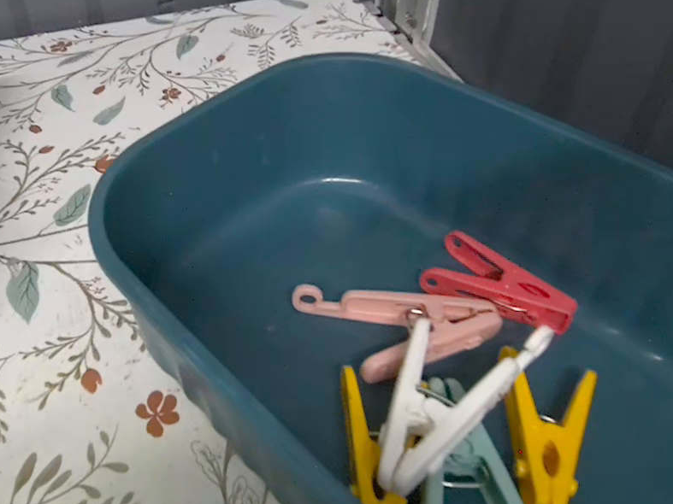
- the clothespins at (436, 416) depth (from camera) (millimetres): 190
- the blue tub at (221, 103) distance from lens (millimetres): 233
- distance from camera to the surface at (434, 268) (millimetres): 255
- the surface at (73, 43) z distance from camera (millimetres): 382
- the surface at (48, 50) depth (from camera) (millimetres): 373
- distance from camera to the surface at (229, 43) (millimetres): 396
- the surface at (146, 51)-the surface at (34, 315) closer to camera: surface at (34, 315)
